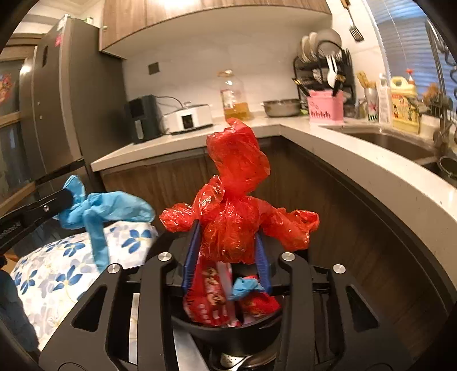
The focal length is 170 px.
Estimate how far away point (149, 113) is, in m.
0.98
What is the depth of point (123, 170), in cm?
76.7
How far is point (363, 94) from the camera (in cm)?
64.0
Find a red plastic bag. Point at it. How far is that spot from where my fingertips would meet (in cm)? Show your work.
Where the fingertips would meet: pixel (227, 229), depth ≈ 12.9 cm
Red plastic bag: pixel (235, 152), depth ≈ 10.8 cm
Forward = object depth - fingertip depth = 10.8 - 12.9 = -2.1 cm
Right of the fingertips ≈ 0.5 cm
Down from the fingertips ≈ -5.5 cm
Straight-line distance = √(forward² + right² + down²) = √((-2.1)² + 0.5² + (-5.5)²) = 5.9 cm
